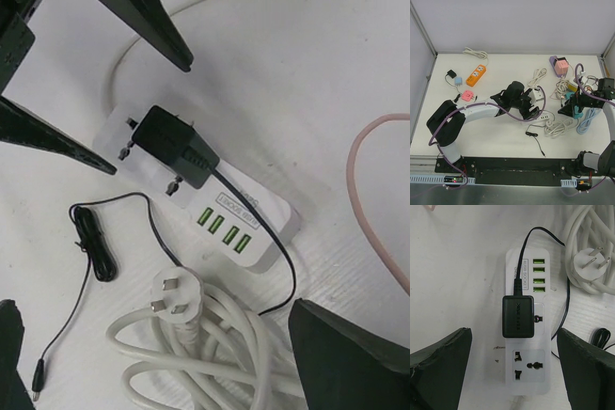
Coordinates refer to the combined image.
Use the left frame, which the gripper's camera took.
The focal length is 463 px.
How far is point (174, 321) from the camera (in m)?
0.279
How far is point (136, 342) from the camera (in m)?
0.337
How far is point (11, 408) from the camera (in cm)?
37.9
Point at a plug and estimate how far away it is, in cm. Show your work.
Position in the image: (175, 143)
Edges: (163, 164), (192, 126)
Span in pixels = √((192 − 163)² + (164 − 126)²) = 48 px
True span ≈ 2.6 cm
Distance = focal length × true span ÷ span in pixels = 463 × 2.6 ÷ 48 = 25.1 cm
